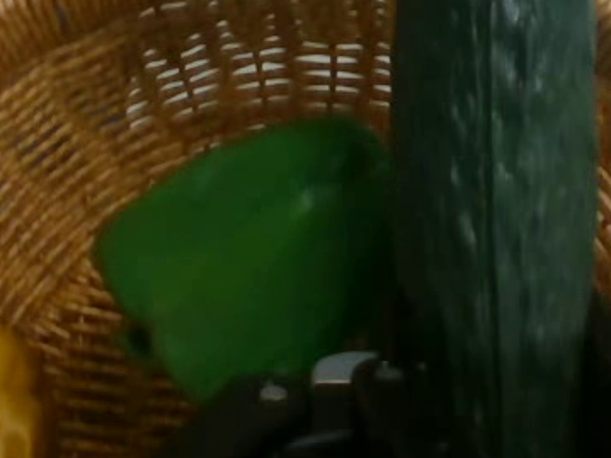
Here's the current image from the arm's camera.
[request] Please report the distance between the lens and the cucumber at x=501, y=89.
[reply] 14.6 centimeters
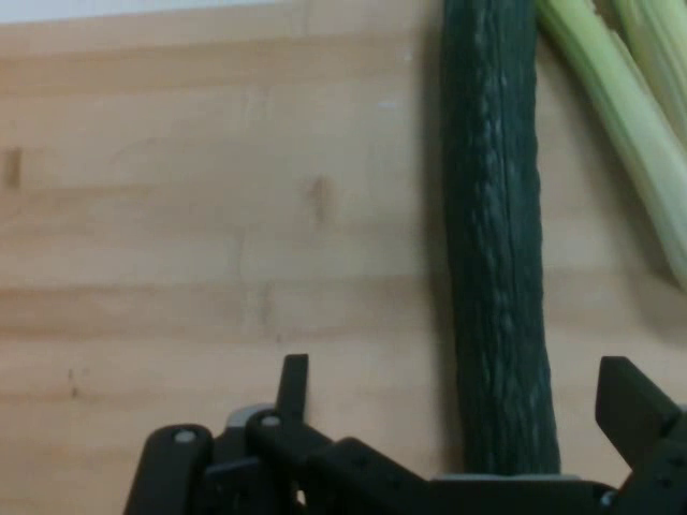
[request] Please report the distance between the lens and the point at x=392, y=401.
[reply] 27.9 centimeters
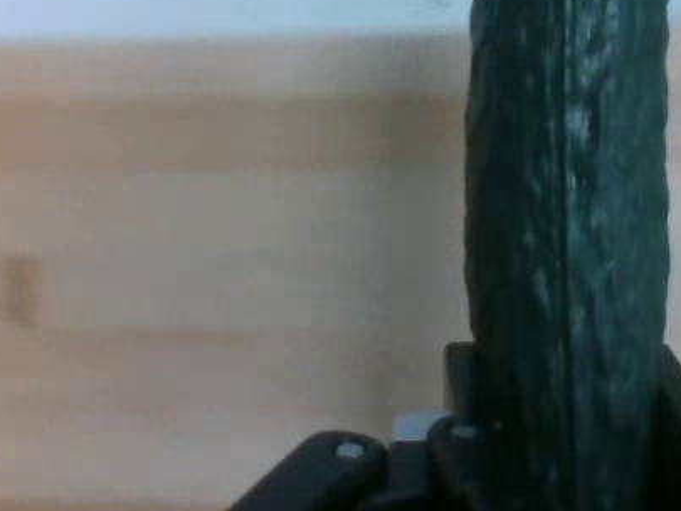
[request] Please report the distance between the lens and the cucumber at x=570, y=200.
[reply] 14.7 centimeters
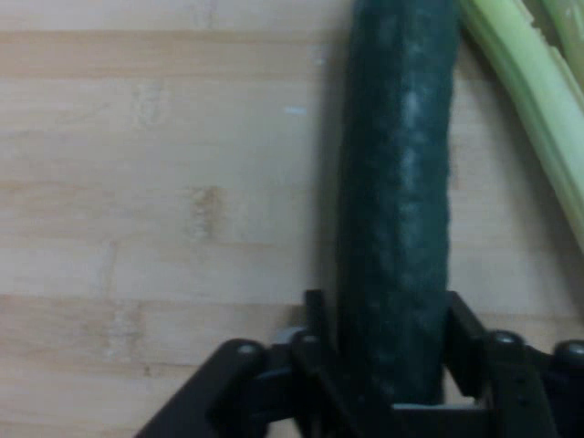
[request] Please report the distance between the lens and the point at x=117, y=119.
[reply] 23.2 centimeters
